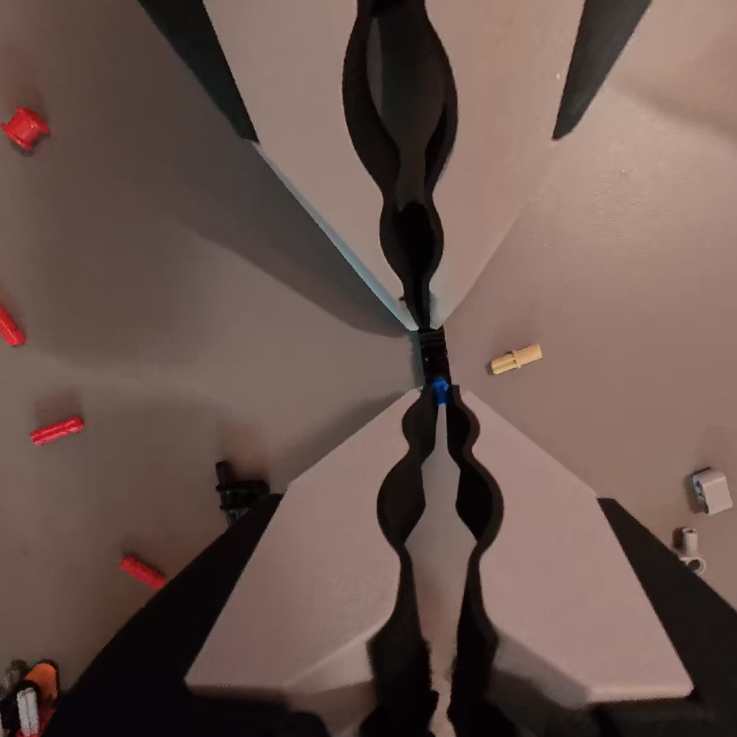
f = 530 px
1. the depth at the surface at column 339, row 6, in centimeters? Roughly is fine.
I'd say 9 cm.
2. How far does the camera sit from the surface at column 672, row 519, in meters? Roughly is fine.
0.17 m or so.
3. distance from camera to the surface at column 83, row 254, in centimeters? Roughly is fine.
It's 17 cm away.
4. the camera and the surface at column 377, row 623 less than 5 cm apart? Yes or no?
no
